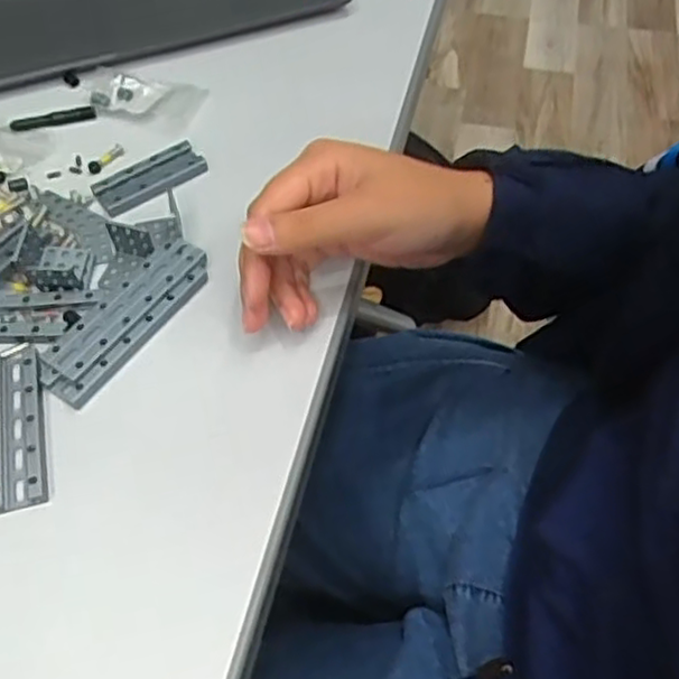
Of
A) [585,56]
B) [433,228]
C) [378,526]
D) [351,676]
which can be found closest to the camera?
[433,228]

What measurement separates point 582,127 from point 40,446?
4.187 feet

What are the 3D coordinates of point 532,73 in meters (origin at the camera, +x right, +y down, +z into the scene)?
(0.365, -0.502, 1.433)

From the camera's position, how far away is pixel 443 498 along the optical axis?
1.588ft

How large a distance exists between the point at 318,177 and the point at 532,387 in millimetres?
249

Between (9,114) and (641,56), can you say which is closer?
(9,114)

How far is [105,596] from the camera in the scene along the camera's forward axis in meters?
0.333

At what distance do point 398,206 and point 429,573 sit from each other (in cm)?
25.5

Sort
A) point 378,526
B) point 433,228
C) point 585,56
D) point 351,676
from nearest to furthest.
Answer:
1. point 433,228
2. point 351,676
3. point 378,526
4. point 585,56

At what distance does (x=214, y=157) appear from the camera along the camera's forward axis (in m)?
0.518

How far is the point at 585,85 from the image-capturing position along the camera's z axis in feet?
4.772

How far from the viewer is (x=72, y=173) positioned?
447mm

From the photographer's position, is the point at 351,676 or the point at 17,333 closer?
the point at 17,333

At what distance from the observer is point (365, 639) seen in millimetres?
487

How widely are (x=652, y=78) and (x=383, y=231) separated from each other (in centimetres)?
133.7

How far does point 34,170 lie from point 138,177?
6.5 centimetres

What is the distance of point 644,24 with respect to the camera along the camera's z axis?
5.015ft

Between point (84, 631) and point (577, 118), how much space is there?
1.321 meters

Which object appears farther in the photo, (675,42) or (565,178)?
(675,42)

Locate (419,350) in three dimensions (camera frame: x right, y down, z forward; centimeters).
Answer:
(6.0, 0.8, 57.6)

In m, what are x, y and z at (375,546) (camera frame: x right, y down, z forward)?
(0.025, 0.140, 0.517)

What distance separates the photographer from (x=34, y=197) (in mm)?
435

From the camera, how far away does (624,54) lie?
149.8 centimetres
